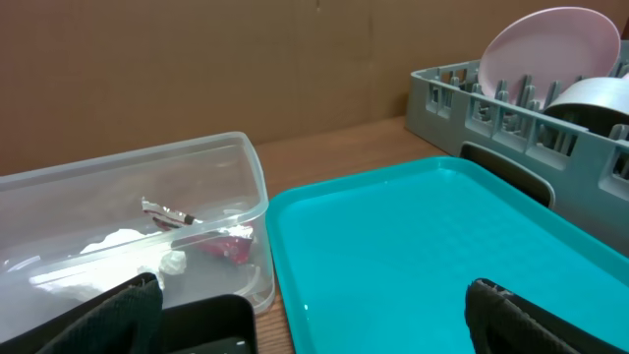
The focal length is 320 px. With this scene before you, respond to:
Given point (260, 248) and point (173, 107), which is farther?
point (173, 107)

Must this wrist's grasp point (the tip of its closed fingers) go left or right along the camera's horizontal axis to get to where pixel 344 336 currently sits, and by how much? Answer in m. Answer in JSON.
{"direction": "right", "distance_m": 0.024}

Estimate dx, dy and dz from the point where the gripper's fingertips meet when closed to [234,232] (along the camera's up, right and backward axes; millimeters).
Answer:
(-8, -61, -149)

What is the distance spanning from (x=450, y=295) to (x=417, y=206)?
5.23 inches

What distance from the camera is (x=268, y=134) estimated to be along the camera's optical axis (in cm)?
61.2

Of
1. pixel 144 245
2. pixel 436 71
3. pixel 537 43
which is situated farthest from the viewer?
pixel 436 71

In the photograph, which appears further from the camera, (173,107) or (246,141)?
(173,107)

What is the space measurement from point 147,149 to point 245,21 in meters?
0.277

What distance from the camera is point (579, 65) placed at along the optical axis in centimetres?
49.4

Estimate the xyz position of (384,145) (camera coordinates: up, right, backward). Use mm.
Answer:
(59, 122, -566)

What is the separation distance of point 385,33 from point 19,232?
0.616m

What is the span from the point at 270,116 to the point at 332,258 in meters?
0.345

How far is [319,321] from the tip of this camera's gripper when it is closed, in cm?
19.9

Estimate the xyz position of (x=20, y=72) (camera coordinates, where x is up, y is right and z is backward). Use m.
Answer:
(0.156, -0.436, -0.466)

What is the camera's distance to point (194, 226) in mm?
234

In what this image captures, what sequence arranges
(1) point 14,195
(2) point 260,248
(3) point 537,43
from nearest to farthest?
(2) point 260,248, (1) point 14,195, (3) point 537,43

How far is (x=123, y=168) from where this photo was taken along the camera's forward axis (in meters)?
0.364

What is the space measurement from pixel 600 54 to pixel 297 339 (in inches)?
22.99

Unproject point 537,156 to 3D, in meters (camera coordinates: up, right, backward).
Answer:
(0.025, 0.263, -0.376)

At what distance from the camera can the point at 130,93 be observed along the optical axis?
51.8cm

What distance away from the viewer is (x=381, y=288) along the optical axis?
0.968 feet

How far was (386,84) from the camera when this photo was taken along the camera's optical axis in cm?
63.6

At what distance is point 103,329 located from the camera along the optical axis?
70mm

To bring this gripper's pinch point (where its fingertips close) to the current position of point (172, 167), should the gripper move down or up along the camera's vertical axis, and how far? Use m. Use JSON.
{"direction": "up", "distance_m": 0.046}

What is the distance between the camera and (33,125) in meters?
0.503

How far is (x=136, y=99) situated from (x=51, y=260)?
0.901 feet
